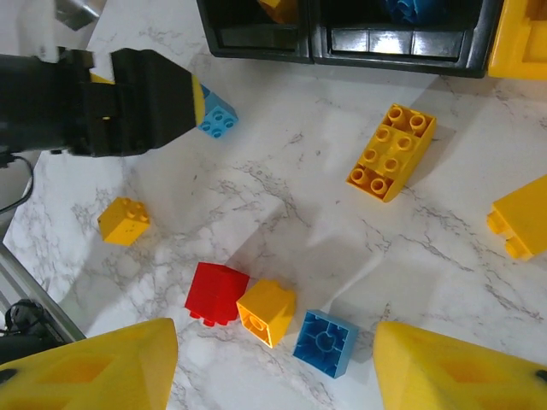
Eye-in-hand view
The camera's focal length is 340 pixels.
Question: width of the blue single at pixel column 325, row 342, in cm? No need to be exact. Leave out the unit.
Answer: 4

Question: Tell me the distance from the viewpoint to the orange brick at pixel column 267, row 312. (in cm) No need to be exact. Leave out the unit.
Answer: 23

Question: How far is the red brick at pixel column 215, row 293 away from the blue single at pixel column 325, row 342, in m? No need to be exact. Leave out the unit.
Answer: 0.09

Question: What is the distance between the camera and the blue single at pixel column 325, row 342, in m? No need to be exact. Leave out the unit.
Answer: 0.22

